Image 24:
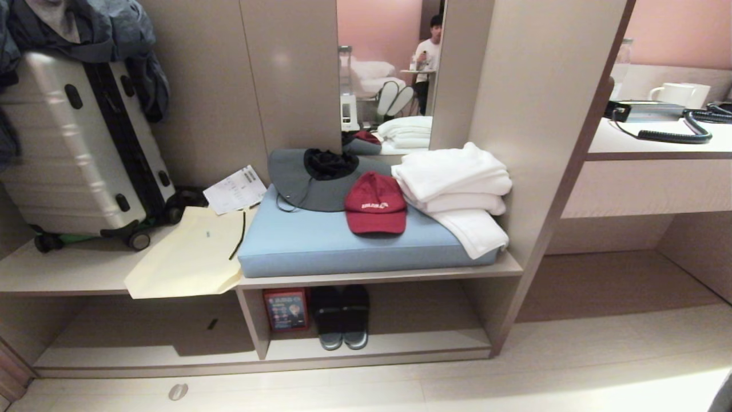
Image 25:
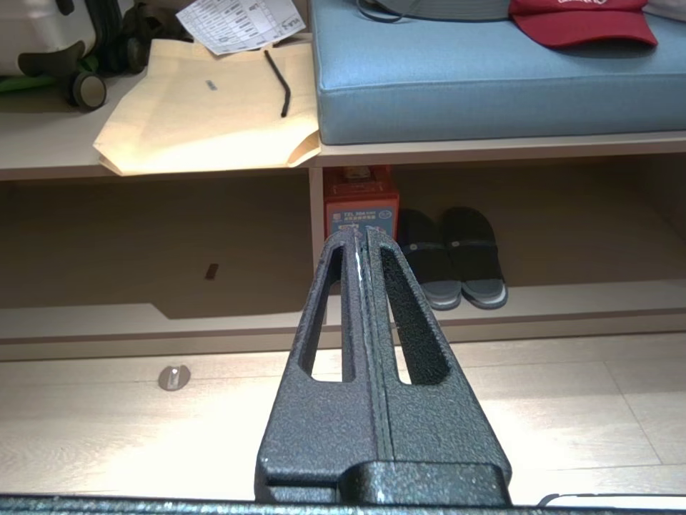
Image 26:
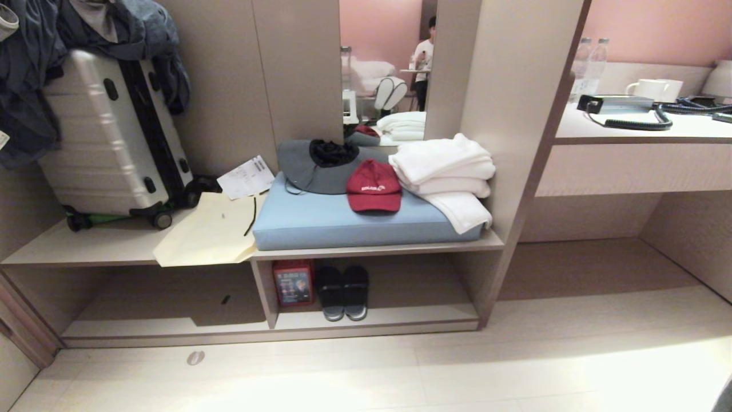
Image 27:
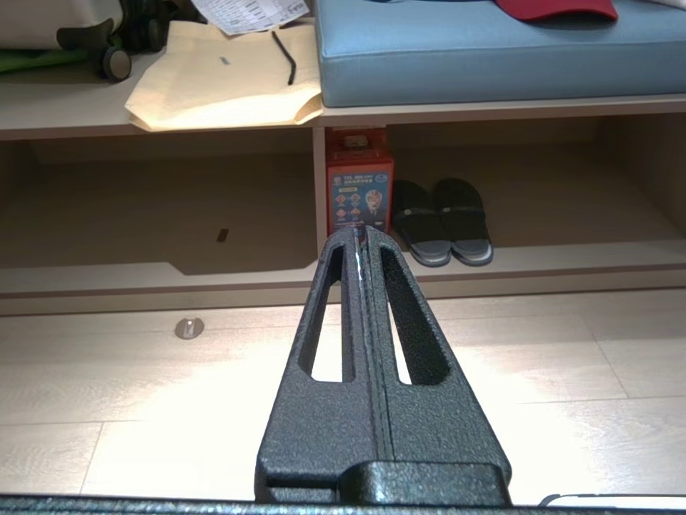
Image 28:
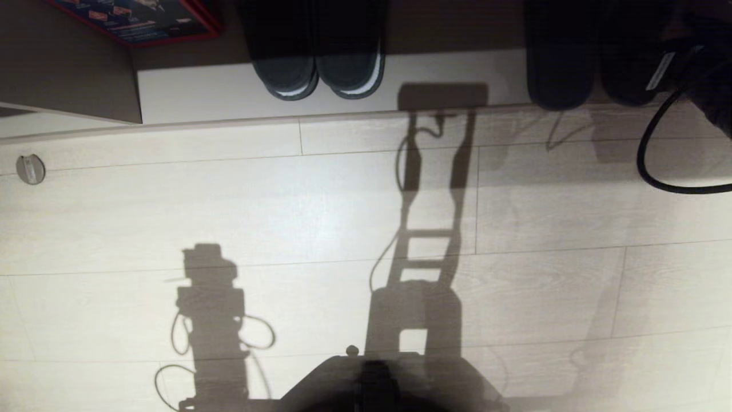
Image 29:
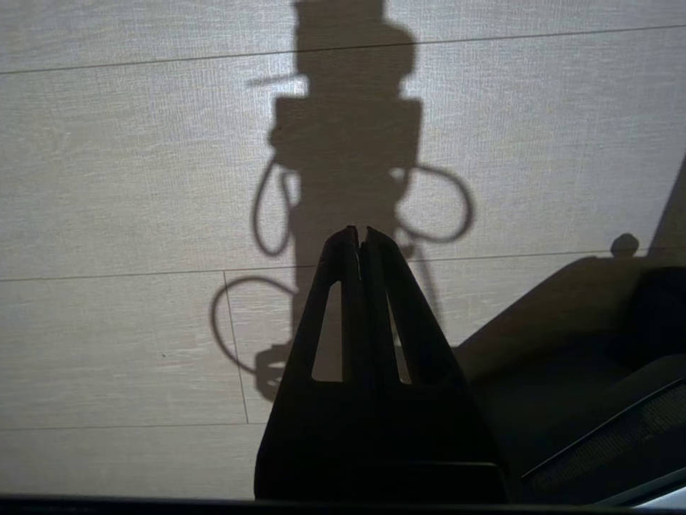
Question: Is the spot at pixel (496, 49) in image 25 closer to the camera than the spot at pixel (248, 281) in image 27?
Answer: yes

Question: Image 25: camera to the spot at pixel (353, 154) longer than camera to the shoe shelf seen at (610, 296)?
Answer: no

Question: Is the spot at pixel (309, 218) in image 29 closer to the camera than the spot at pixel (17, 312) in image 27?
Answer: yes

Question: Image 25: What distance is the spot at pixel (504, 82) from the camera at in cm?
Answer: 60.4

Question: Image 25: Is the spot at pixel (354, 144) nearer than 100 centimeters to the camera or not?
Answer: yes

